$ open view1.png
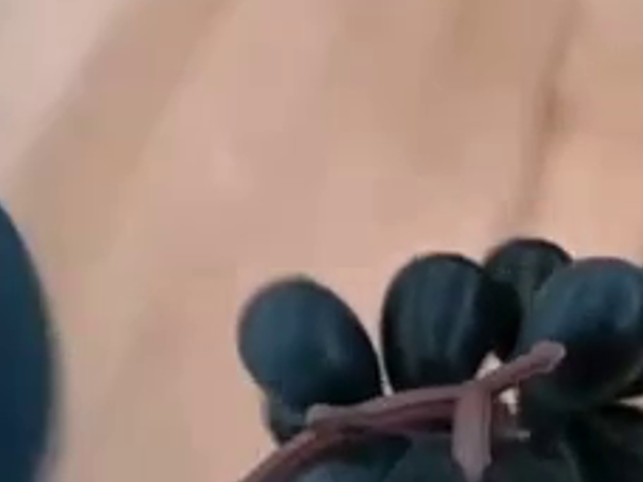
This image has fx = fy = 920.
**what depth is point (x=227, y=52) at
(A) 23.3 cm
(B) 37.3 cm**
(B)

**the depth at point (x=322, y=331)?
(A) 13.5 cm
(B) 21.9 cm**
(A)

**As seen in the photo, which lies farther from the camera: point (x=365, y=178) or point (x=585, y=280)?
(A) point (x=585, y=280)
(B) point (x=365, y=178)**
(B)

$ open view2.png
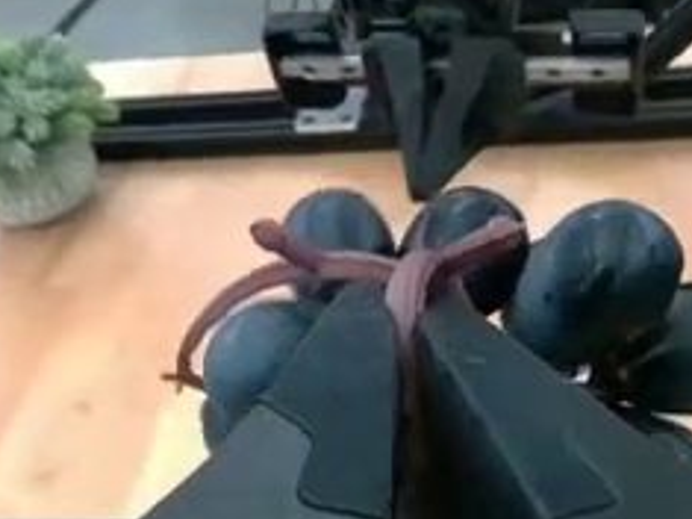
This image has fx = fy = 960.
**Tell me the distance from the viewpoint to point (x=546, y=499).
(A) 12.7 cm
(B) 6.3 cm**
(B)

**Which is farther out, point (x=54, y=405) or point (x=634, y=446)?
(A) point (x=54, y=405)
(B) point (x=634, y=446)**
(A)

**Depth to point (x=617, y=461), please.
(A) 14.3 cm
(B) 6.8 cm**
(B)

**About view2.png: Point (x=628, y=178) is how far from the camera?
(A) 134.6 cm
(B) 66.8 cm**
(B)

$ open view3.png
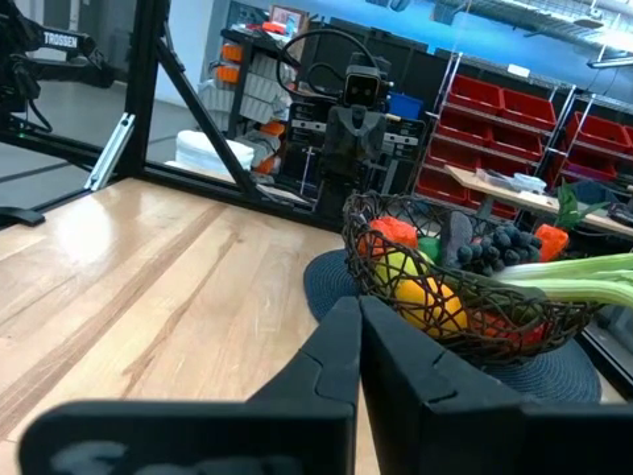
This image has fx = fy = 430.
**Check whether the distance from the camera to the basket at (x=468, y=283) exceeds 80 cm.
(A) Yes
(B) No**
(B)

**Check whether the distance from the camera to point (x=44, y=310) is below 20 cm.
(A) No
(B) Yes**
(A)

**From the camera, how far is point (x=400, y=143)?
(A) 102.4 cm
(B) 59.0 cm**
(B)

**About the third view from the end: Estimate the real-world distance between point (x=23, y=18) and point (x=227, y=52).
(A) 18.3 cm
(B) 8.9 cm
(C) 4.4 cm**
(B)

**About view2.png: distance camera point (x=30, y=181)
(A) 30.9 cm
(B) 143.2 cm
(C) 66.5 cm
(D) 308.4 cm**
(C)

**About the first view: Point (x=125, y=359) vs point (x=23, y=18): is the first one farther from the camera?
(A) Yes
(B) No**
(B)

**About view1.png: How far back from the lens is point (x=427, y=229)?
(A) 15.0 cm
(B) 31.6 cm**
(B)

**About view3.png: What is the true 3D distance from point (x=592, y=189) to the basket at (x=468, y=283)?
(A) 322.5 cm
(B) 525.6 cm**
(A)

